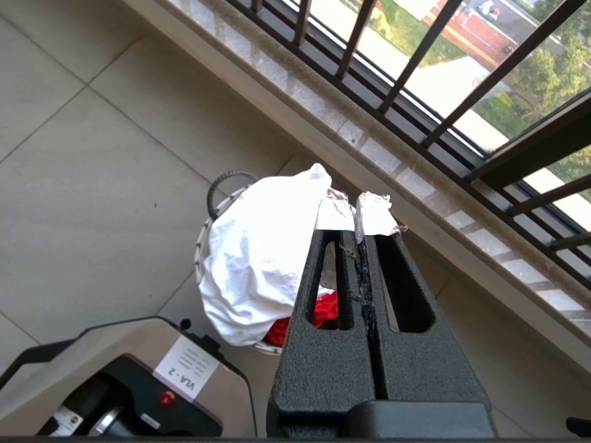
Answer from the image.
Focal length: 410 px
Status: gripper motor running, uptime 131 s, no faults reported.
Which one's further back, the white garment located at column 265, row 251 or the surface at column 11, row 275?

surface at column 11, row 275

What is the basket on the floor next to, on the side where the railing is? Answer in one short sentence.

The basket is next to the stone ledge below the railing.

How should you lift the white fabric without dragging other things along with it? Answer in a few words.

Pinch a fold and lift slowly.

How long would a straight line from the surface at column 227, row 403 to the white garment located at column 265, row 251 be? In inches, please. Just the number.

12.7

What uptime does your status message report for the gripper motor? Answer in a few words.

131 s

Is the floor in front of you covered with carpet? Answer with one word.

No

